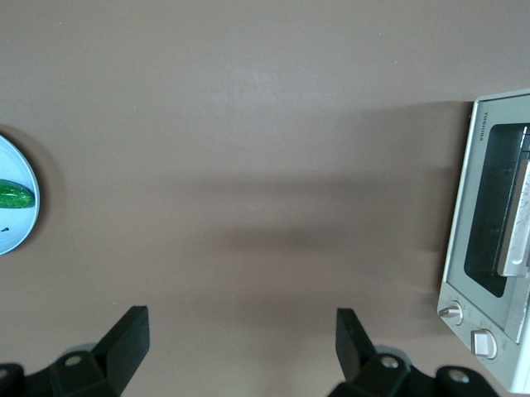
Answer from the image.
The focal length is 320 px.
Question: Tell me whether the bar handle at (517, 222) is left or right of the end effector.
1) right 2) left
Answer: 1

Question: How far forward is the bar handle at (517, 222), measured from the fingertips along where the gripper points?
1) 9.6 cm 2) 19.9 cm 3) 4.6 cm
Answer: 2

